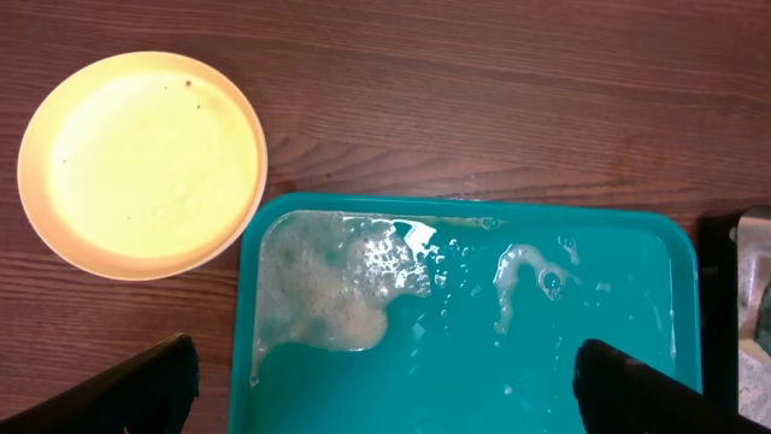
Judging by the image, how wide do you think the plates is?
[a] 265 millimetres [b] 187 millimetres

b

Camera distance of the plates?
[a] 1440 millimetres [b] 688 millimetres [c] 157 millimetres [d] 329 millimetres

d

